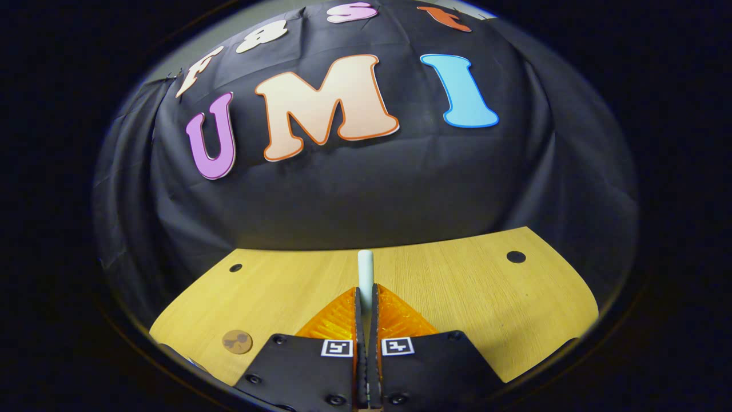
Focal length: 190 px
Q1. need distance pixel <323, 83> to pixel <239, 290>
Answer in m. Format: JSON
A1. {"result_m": 0.668}

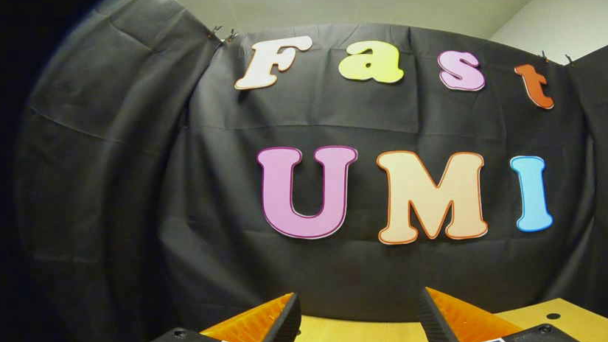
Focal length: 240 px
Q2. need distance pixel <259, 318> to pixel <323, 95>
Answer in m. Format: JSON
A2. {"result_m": 0.806}

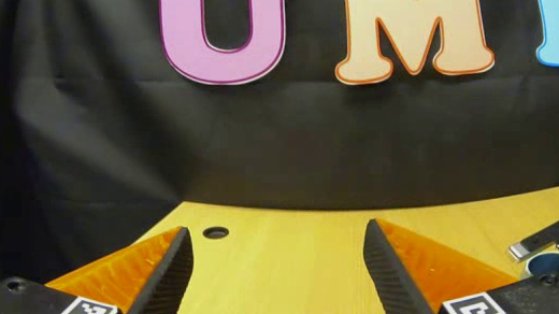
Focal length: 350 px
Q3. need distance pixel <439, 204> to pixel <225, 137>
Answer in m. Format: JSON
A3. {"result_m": 0.528}

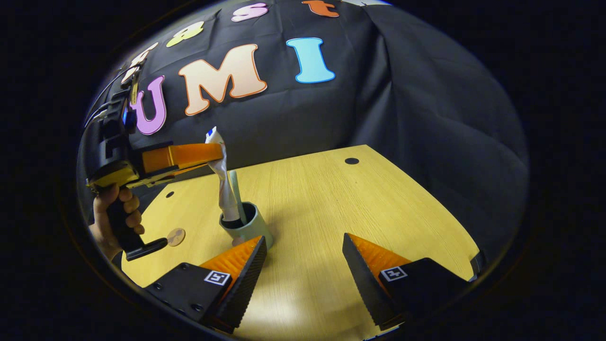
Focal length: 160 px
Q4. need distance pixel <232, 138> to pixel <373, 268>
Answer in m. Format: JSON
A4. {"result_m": 0.658}

